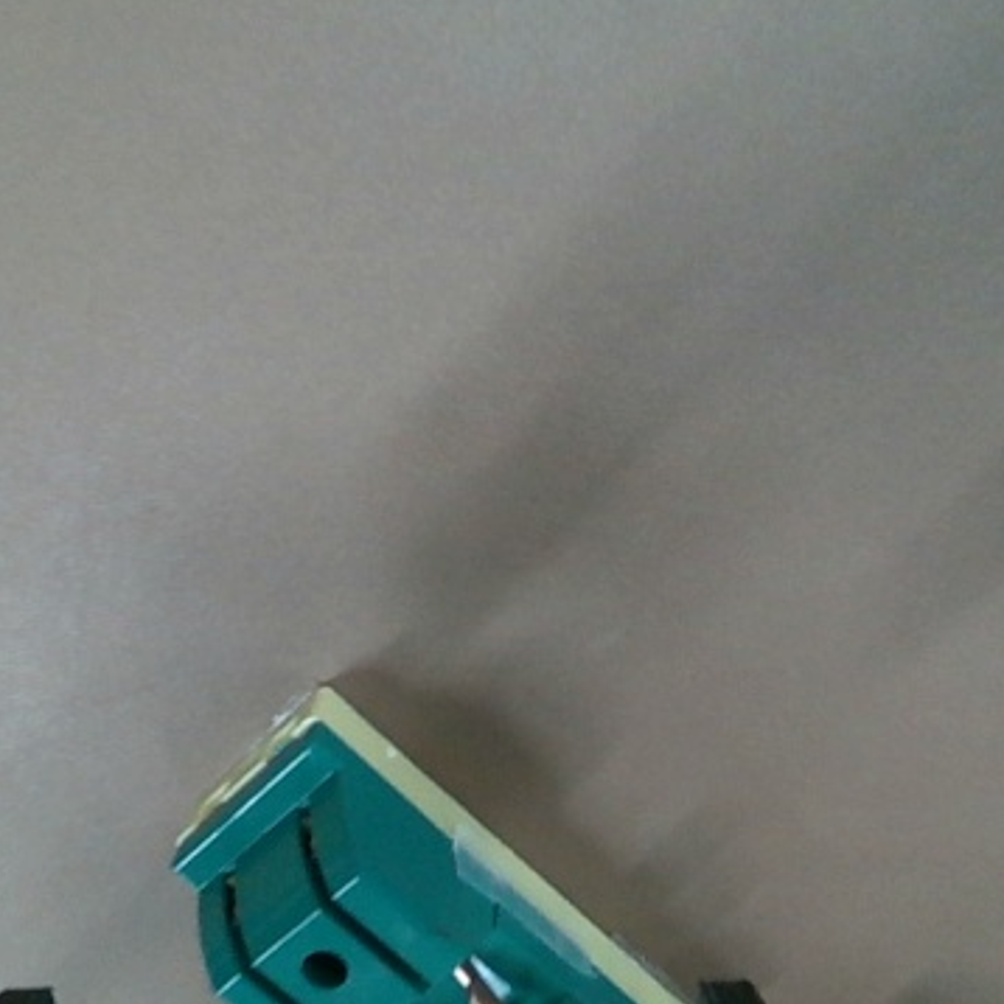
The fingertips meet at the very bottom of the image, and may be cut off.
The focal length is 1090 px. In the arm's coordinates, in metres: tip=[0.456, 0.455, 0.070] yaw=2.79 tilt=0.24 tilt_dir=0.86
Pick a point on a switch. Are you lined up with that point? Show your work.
Switch: at (391, 943)
Where the gripper would land: (410, 854)
Error right in the picture ≈ -0.003 m
Error up in the picture ≈ -0.012 m
Picture right, in the arm's axes = (cos(yaw), sin(yaw)) = (cos(2.79), sin(2.79)) = (-0.939, 0.344)
Picture up, in the arm's axes = (-sin(yaw), cos(yaw)) = (-0.344, -0.939)
Move = error right · picture right + error up · picture up = -0.003 · (-0.939, 0.344) + (-0.012) · (-0.344, -0.939) = (0.007, 0.010) m
New position = tip + move = (0.456, 0.455) + (0.007, 0.010) = (0.463, 0.465) m
Length of the move = √(0.007² + 0.010²) = 0.012 m
Lined up (within 0.02 m)? 0.012 < 0.02, so yes
